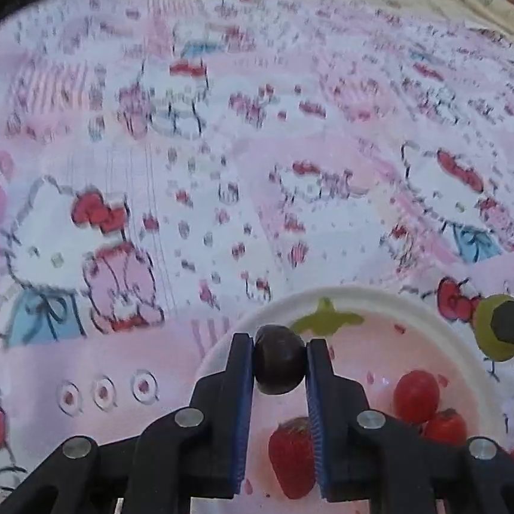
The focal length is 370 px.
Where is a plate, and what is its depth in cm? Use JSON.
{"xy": [484, 397], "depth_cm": 20.4}
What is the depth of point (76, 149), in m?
0.259
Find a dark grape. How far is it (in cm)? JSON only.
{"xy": [279, 366], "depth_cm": 11.2}
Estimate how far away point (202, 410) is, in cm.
8.3
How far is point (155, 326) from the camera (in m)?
0.194
